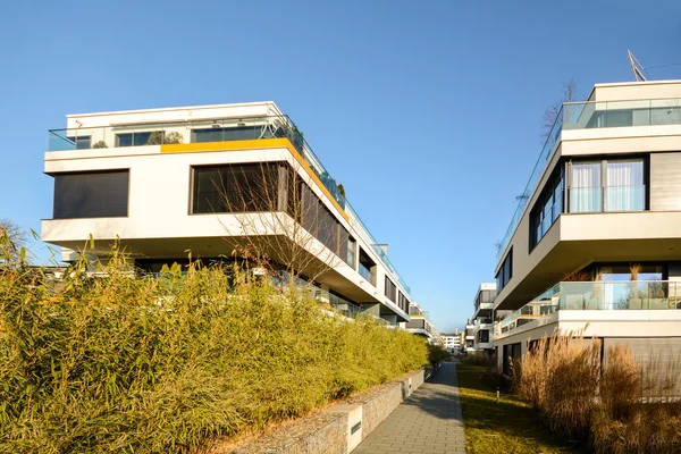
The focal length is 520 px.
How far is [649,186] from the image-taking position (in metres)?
14.9

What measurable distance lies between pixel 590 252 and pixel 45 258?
643 inches

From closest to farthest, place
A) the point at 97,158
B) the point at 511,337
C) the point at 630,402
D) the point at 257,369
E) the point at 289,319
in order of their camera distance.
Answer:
1. the point at 257,369
2. the point at 289,319
3. the point at 630,402
4. the point at 97,158
5. the point at 511,337

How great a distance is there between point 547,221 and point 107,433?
657 inches

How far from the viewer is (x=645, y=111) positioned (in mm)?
15016

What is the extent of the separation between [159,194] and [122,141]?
8.33 feet

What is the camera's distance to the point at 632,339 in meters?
14.4

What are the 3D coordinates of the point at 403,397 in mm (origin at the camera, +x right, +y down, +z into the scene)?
(1874, 5082, 15539)

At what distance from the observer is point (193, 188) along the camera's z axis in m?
17.7

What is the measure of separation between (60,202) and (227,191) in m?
6.24

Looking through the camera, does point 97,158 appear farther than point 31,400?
Yes

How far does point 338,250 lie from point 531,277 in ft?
27.3

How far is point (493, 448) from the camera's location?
8.80 metres

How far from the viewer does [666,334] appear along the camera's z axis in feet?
46.0

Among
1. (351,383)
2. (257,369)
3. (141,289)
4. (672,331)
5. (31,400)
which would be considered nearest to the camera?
(31,400)

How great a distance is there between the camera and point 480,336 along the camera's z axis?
5794cm

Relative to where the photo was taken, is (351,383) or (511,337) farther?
(511,337)

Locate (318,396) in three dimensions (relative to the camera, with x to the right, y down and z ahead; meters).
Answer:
(-0.33, 2.50, 7.71)

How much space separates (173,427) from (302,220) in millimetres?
12720

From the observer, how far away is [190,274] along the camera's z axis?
4562 mm

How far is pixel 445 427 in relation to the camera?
435 inches

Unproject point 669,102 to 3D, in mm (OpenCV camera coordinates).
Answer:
(9333, -3530, 14836)

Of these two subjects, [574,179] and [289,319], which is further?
[574,179]
